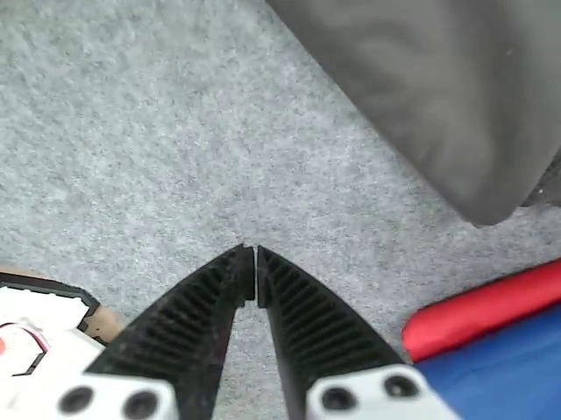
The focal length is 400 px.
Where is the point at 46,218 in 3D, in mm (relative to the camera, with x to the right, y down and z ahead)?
(-116, 6, 202)

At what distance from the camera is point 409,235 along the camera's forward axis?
182mm

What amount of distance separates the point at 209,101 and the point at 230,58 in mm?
20

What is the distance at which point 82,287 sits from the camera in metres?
0.227

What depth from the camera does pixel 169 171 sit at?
7.06 inches

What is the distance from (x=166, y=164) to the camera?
7.00 inches

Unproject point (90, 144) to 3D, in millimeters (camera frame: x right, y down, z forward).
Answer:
(-82, -27, 177)

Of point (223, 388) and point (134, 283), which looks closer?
point (134, 283)

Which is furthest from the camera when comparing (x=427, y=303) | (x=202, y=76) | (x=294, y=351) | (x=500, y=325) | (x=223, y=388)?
(x=223, y=388)

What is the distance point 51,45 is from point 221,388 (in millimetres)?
218

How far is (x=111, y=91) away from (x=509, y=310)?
0.194 metres

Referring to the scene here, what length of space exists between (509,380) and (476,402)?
0.018 m

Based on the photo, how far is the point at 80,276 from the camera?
0.222 metres

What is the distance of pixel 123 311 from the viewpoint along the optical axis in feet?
0.767

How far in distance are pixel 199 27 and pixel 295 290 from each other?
10.1 cm

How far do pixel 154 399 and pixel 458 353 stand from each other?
149mm

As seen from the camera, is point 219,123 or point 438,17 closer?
point 438,17

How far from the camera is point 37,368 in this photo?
0.746 ft

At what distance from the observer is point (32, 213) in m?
0.202

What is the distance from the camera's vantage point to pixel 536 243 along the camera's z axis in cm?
17.7

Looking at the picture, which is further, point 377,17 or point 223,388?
point 223,388

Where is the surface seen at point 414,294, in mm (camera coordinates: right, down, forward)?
(70, 45, 201)

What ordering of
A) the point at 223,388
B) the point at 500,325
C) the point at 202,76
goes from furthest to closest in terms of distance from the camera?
the point at 223,388 > the point at 500,325 > the point at 202,76
